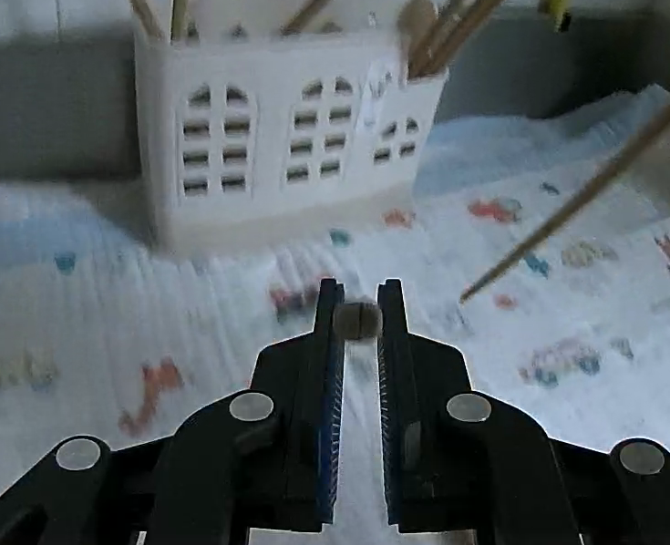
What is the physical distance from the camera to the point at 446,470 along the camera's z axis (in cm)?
7.8

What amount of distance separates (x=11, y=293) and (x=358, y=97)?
23.7 cm

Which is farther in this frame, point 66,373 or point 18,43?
point 18,43

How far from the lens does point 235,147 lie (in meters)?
0.297

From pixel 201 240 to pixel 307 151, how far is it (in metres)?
0.084

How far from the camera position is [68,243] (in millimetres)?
329

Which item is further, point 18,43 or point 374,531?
point 18,43

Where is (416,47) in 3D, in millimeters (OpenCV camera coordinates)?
(46, -126, 298)

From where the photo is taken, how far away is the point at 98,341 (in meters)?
0.284

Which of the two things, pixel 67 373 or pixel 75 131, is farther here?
pixel 75 131

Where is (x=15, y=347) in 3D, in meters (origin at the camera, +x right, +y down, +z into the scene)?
(-0.172, 0.049, 0.268)

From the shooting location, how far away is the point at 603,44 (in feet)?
1.738

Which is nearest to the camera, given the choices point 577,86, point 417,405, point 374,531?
point 417,405

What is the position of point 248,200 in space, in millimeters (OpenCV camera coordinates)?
(-51, -41, 328)

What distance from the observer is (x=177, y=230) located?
325 mm

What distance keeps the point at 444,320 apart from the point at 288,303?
0.091 m

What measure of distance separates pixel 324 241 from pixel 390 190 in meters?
0.061

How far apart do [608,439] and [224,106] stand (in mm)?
270

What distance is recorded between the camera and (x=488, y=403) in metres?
0.084

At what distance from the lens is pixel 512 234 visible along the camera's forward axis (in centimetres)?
39.2

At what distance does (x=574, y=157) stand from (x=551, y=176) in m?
0.054

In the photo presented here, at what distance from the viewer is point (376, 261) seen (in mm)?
358

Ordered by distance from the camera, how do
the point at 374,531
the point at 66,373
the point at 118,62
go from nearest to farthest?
1. the point at 374,531
2. the point at 66,373
3. the point at 118,62
